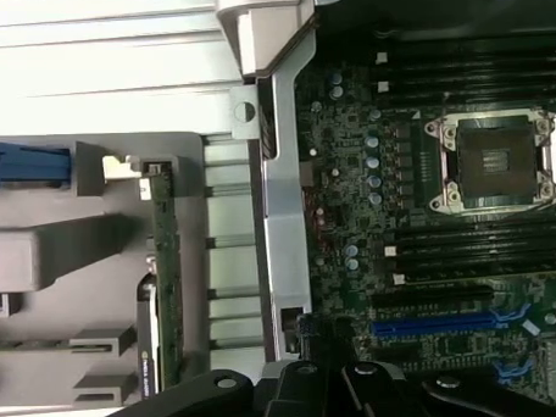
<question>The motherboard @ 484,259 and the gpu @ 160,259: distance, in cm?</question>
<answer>22.9 centimeters</answer>
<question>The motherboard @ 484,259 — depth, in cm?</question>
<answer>34.7 centimeters</answer>
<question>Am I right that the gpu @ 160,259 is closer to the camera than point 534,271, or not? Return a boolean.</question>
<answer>True</answer>
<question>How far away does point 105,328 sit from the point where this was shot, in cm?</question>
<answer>37.5 centimeters</answer>
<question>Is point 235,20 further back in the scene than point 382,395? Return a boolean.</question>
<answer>True</answer>
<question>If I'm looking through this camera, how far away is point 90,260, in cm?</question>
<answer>31.0 centimeters</answer>
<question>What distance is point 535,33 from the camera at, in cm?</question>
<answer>33.4 centimeters</answer>
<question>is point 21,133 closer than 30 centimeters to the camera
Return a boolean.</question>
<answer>False</answer>
